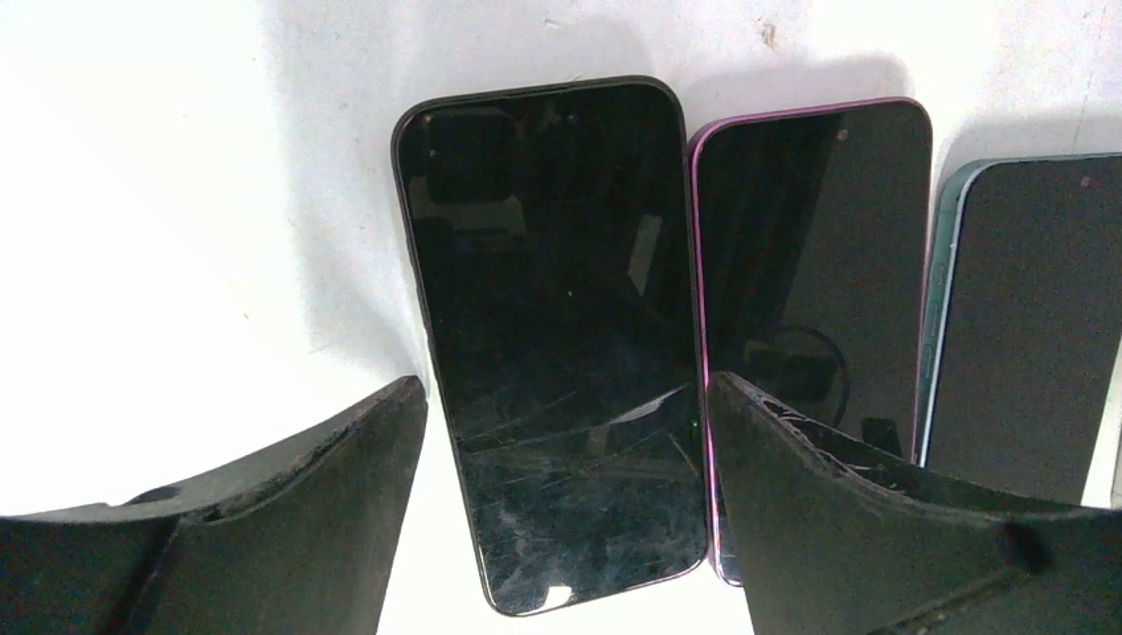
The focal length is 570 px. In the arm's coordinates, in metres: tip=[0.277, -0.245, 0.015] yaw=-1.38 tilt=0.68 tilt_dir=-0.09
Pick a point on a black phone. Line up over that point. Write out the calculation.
Black phone: at (556, 331)
Spot straight below the gripper: (552, 381)
Error right in the picture: about 0.001 m
Error up in the picture: about 0.014 m
Picture right, in the arm's axes = (cos(yaw), sin(yaw)) = (cos(-1.38), sin(-1.38)) = (0.190, -0.982)
Picture up, in the arm's axes = (-sin(yaw), cos(yaw)) = (0.982, 0.190)
Move = error right * picture right + error up * picture up = 0.001 * (0.190, -0.982) + 0.014 * (0.982, 0.190) = (0.014, 0.002) m
Target = tip + move = (0.277, -0.245) + (0.014, 0.002) = (0.291, -0.243) m
Distance to move = sqrt(0.014^2 + 0.002^2) = 0.014 m
Already lined up (within 0.02 m)? 0.014 < 0.02, so yes
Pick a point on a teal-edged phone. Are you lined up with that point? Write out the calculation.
Teal-edged phone: at (1026, 318)
Spot straight below the gripper: (552, 381)
Error right in the picture: about 0.153 m
Error up in the picture: about 0.010 m
Picture right, in the arm's axes = (cos(yaw), sin(yaw)) = (cos(-1.38), sin(-1.38)) = (0.190, -0.982)
Picture up, in the arm's axes = (-sin(yaw), cos(yaw)) = (0.982, 0.190)
Move = error right * picture right + error up * picture up = 0.153 * (0.190, -0.982) + 0.010 * (0.982, 0.190) = (0.039, -0.148) m
Target = tip + move = (0.277, -0.245) + (0.039, -0.148) = (0.316, -0.393) m
Distance to move = sqrt(0.039^2 + (-0.148)^2) = 0.153 m
Lined up (within 0.02 m)? 0.153 >= 0.02, so no
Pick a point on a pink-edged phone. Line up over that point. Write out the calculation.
Pink-edged phone: at (807, 265)
Spot straight below the gripper: (552, 381)
Error right in the picture: about 0.072 m
Error up in the picture: about 0.030 m
Picture right, in the arm's axes = (cos(yaw), sin(yaw)) = (cos(-1.38), sin(-1.38)) = (0.190, -0.982)
Picture up, in the arm's axes = (-sin(yaw), cos(yaw)) = (0.982, 0.190)
Move = error right * picture right + error up * picture up = 0.072 * (0.190, -0.982) + 0.030 * (0.982, 0.190) = (0.043, -0.065) m
Target = tip + move = (0.277, -0.245) + (0.043, -0.065) = (0.320, -0.310) m
Distance to move = sqrt(0.043^2 + (-0.065)^2) = 0.078 m
Already lined up (within 0.02 m)? 0.078 >= 0.02, so no
